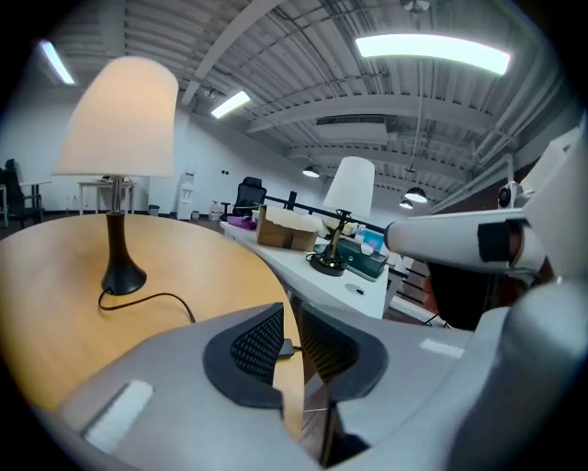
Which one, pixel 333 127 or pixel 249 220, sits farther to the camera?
pixel 333 127

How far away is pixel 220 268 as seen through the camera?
13.32 inches

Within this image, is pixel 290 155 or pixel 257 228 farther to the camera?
pixel 290 155

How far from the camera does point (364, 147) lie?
3.181 metres

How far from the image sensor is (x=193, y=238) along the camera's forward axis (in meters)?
0.457

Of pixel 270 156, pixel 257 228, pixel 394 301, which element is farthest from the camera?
pixel 270 156

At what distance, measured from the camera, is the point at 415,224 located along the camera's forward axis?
2.68 inches

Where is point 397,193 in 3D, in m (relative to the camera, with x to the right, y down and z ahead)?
(3.714, -1.429, 4.151)

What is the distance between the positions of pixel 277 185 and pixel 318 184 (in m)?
1.596

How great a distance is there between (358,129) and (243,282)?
3048 millimetres

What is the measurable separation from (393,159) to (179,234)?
13.721 ft

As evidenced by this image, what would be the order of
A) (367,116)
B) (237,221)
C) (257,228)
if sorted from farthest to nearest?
(367,116), (237,221), (257,228)

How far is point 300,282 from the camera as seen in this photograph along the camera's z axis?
0.385 metres

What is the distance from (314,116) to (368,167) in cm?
268.2

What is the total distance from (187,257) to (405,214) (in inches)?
222.49

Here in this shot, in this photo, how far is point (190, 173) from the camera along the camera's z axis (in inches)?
103.51

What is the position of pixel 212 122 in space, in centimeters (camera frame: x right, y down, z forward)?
(-201.9, -279.7, 263.9)

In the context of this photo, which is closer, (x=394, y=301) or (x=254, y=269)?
(x=254, y=269)

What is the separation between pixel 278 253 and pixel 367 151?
13.270 ft

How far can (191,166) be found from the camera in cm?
267.7

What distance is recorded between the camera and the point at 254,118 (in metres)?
3.017

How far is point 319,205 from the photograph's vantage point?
5333 mm

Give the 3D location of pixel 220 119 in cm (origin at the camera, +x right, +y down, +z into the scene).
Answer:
(-185.5, -295.9, 272.4)
